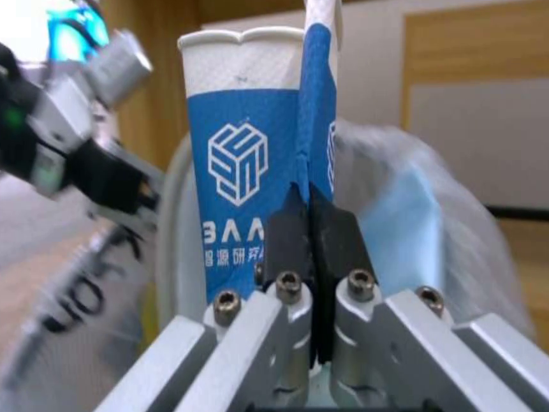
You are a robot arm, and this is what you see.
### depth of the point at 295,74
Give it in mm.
166

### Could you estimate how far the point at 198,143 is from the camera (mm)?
161

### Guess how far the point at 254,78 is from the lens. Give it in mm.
164

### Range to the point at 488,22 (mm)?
516

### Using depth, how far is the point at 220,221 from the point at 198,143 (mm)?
33

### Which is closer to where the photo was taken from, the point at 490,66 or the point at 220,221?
point at 220,221

